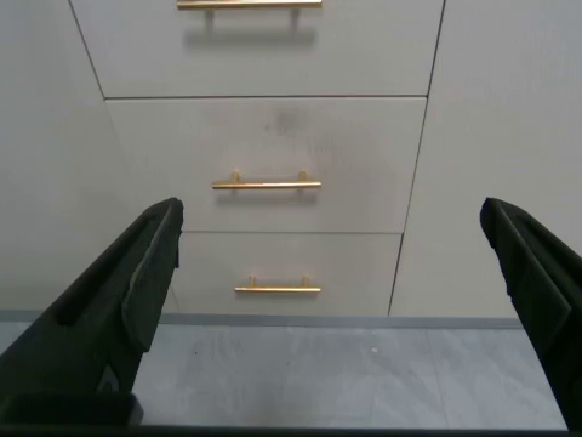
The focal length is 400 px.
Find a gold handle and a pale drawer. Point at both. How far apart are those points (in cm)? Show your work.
Gold handle: pixel (302, 182), depth ~ 57.8 cm
Pale drawer: pixel (348, 49), depth ~ 46.8 cm
Offset in the image plane ~ 15.8 cm
Depth offset = 57.8 - 46.8 = 11.0 cm
Distance = sqrt(offset in the image plane**2 + depth offset**2) = sqrt(15.8**2 + 11.0**2) = 19.3 cm
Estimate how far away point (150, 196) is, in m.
0.619
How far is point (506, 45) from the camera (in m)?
0.462
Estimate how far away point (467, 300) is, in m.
0.778
